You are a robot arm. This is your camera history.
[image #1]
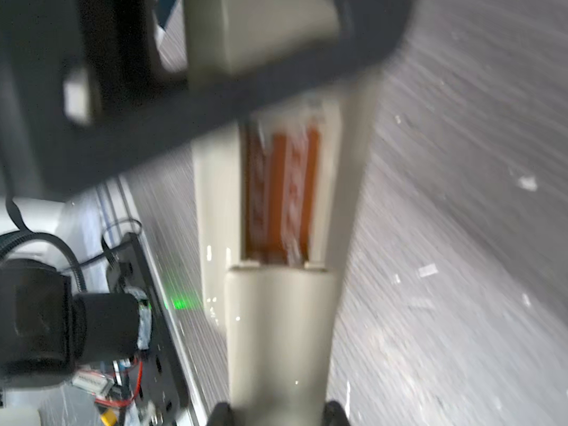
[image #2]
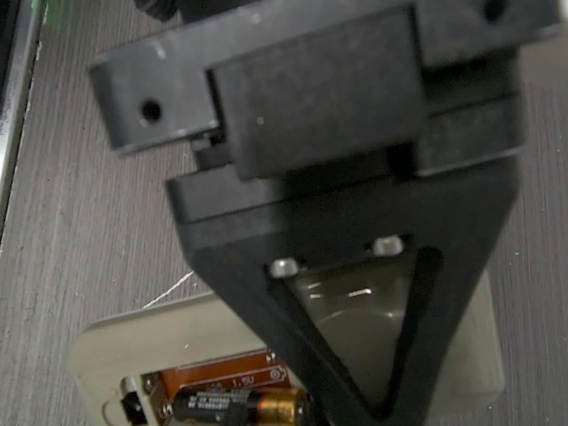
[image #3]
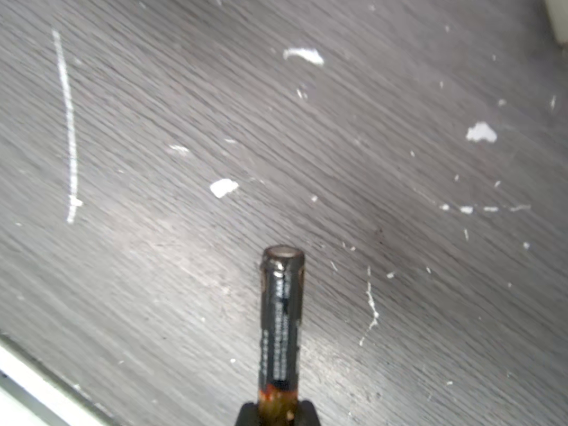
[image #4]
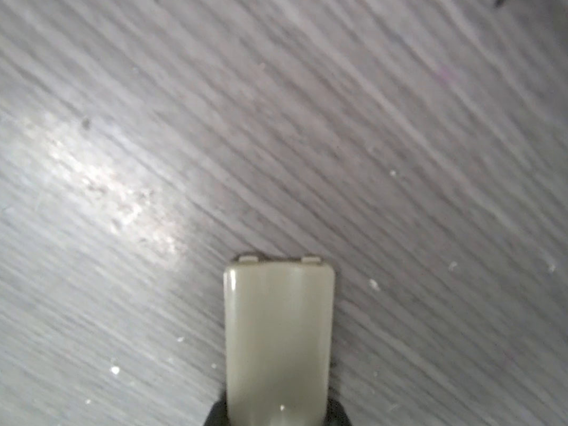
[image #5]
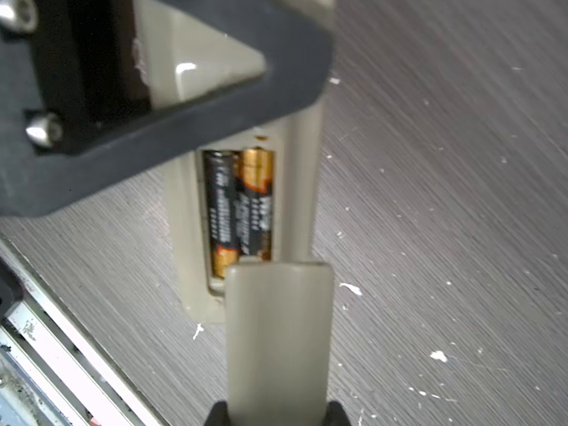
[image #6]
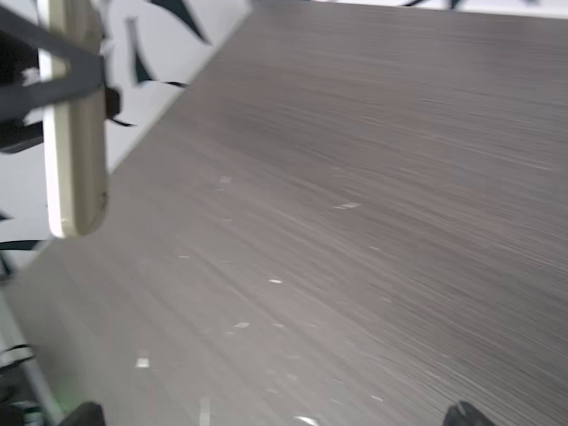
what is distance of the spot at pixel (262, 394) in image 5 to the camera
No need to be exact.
8 cm.

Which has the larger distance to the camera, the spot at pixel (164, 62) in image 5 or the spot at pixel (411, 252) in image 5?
The spot at pixel (411, 252) in image 5.

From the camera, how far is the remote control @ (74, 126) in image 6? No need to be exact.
18 cm.

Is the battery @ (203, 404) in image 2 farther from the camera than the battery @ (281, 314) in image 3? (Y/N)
Y.

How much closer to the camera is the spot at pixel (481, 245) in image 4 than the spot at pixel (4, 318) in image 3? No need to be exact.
9 cm.

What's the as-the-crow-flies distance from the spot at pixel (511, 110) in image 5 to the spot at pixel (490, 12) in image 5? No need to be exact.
6 cm.

